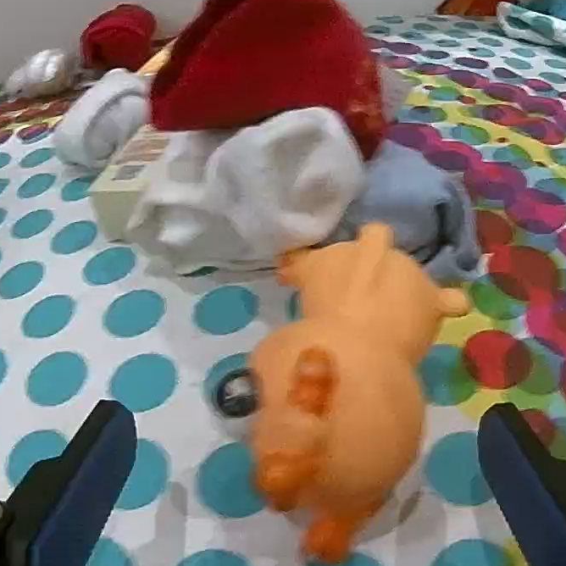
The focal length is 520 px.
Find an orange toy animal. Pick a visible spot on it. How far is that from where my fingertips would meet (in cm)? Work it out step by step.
Where the fingertips would meet: pixel (303, 397), depth ≈ 13.1 cm
Orange toy animal: pixel (335, 435), depth ≈ 10.4 cm
Ahead = object depth - fingertip depth = 10.4 - 13.1 = -2.7 cm
Right of the fingertips ≈ 0.7 cm
Down from the fingertips ≈ 0.1 cm
Straight-line distance = √(ahead² + right² + down²) = √((-2.7)² + 0.7² + 0.1²) = 2.8 cm
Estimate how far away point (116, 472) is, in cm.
9.8
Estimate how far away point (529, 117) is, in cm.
30.7
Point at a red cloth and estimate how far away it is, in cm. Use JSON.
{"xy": [118, 37], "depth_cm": 36.0}
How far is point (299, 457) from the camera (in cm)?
9.8
